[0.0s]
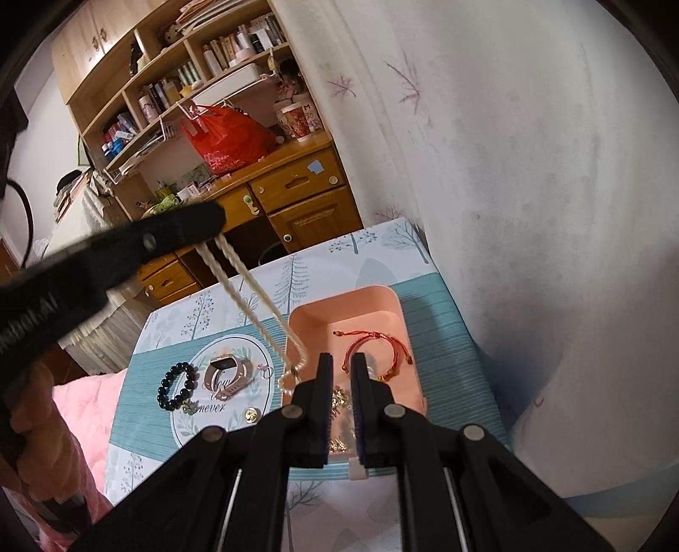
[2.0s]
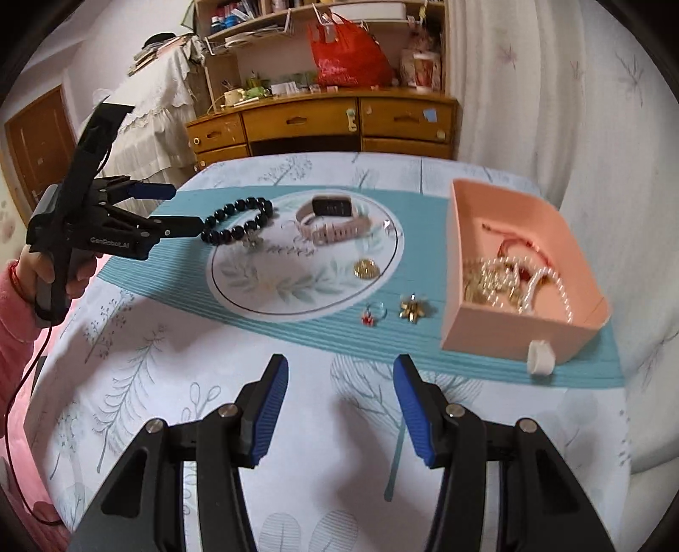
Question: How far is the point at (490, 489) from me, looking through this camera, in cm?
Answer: 9.9

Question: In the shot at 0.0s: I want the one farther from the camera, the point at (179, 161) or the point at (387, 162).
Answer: point at (179, 161)

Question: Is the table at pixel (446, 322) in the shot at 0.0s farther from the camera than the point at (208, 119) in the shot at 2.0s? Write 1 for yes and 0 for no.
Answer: 0

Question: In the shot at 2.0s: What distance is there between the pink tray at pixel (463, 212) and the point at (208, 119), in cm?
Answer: 117.5

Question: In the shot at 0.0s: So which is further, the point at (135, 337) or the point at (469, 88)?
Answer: point at (135, 337)

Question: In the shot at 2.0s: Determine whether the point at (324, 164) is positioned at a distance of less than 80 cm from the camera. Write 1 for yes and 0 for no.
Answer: 1

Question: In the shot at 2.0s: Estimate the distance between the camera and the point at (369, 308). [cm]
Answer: 19.4

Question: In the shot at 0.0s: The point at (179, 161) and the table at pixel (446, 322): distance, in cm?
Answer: 162.2

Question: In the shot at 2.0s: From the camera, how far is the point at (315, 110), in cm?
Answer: 79.7

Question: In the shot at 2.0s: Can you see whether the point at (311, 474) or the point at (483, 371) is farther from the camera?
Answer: point at (483, 371)

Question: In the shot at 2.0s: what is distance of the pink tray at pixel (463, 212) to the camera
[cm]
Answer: 25.5

